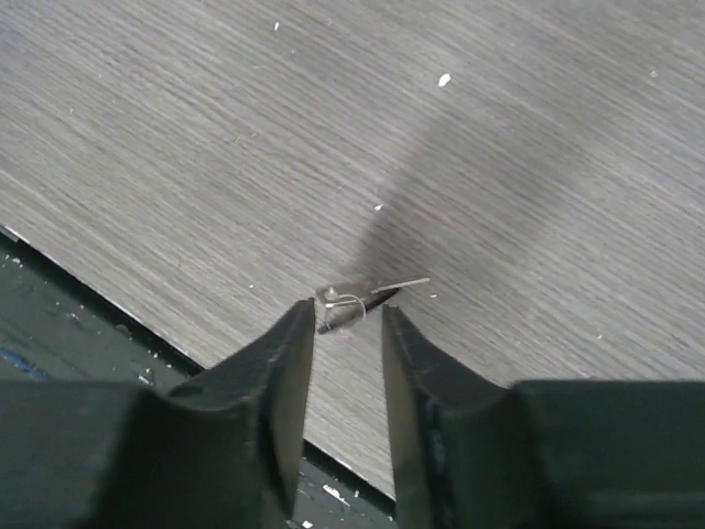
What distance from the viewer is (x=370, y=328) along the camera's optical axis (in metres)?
0.21

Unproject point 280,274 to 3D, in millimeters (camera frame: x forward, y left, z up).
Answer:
(218, 37, -6)

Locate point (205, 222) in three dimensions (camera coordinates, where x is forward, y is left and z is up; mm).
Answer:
(221, 76, 22)

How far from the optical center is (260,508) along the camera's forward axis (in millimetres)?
75

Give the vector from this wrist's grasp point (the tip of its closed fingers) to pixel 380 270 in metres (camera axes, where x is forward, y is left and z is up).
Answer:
(0.058, -0.015, 0.015)

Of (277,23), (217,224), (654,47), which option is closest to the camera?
(654,47)

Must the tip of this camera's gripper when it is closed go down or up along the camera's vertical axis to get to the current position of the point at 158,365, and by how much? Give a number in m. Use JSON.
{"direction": "down", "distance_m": 0.040}

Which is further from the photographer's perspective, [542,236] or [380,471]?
[380,471]

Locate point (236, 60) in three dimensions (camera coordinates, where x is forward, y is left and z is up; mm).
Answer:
(202, 56, 96)

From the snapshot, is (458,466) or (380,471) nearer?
(458,466)

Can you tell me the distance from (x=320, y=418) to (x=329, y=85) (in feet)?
0.55

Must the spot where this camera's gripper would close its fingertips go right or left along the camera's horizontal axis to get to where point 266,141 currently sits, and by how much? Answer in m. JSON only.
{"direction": "left", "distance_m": 0.039}

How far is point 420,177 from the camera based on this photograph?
195mm

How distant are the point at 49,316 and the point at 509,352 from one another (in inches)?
10.18

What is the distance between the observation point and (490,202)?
0.628ft

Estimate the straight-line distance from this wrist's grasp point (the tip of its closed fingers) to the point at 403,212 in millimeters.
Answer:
71

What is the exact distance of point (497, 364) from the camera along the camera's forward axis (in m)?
0.20

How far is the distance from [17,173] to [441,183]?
232 mm

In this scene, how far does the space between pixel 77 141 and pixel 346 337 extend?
176mm

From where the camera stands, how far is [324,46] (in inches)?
7.59

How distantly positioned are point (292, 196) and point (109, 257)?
0.11 metres

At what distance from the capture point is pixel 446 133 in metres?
0.19

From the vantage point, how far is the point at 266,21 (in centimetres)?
19.6

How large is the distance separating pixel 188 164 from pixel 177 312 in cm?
8.0

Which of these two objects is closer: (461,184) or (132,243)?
(461,184)

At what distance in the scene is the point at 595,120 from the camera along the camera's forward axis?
177 millimetres

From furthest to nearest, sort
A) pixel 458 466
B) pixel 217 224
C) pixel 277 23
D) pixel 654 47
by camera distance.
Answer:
pixel 217 224 > pixel 277 23 > pixel 654 47 > pixel 458 466
